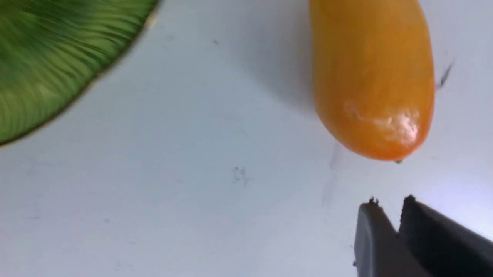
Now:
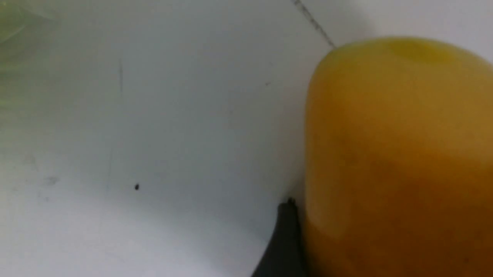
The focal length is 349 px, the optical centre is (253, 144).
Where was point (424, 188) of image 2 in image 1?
[358, 17]
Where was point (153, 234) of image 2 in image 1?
[225, 74]
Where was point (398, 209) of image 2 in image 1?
[347, 27]
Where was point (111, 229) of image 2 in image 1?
[204, 71]
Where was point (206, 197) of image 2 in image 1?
[253, 53]
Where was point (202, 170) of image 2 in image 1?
[251, 37]
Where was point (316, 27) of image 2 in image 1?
out of view
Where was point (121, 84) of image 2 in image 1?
out of view
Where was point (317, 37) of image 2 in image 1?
out of view
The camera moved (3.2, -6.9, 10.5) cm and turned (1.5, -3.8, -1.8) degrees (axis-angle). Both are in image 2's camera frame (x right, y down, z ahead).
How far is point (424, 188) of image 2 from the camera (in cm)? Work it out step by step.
Match in image 1: (358, 17)
Lens distortion: small
Without the rotation = (358, 17) rotated by (-1.5, 3.8, 1.8) degrees = (387, 28)
Parallax in y = 28 - 188 = -160 px
Pixels from centre = 28 - 144 = -116 px
Depth = (focal length * move down - pixels from centre * move ahead) / parallax = (349 * (-6.9) - (-116) * 10.5) / (-160) = (-2408.1 - (-1218)) / (-160) = -1190.1 / (-160) = 7.4 cm
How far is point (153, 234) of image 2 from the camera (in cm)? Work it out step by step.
Match in image 1: (225, 74)
Lens distortion: small
Without the rotation = (225, 74) rotated by (-1.5, 3.8, 1.8) degrees = (250, 83)
Parallax in y = 83 - 234 = -151 px
Pixels from centre = 83 - 144 = -61 px
Depth = (focal length * move down - pixels from centre * move ahead) / parallax = (349 * (-6.9) - (-61) * 10.5) / (-151) = (-2408.1 - (-640.5)) / (-151) = -1767.6 / (-151) = 11.7 cm
